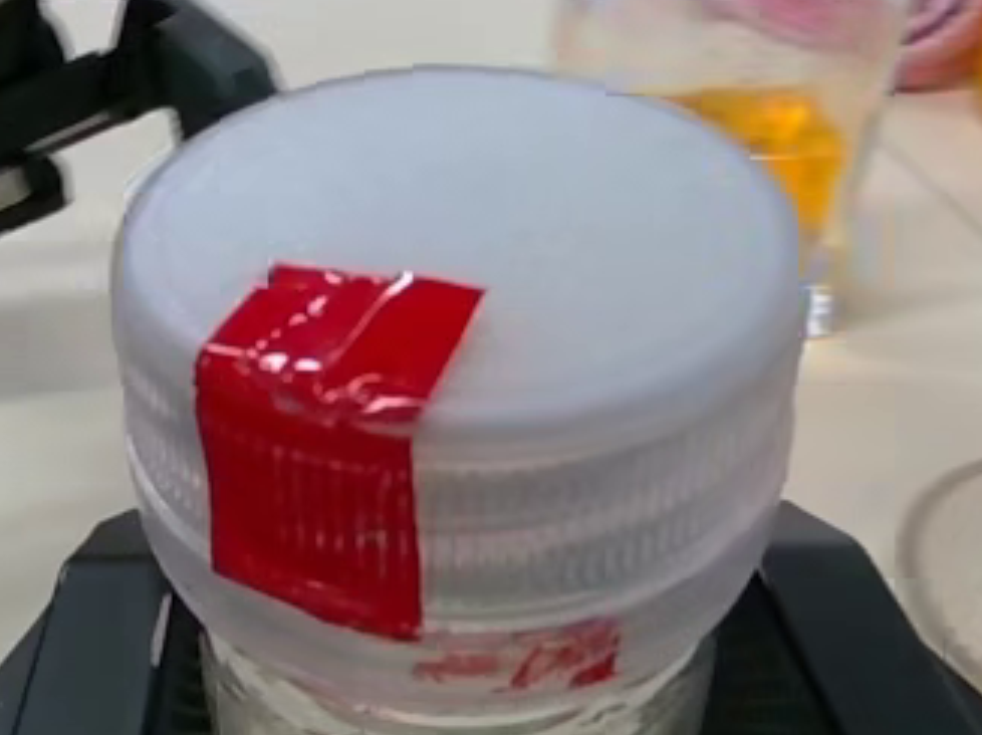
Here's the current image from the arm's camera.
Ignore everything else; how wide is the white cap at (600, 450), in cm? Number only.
3.5
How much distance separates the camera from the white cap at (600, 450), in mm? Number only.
54
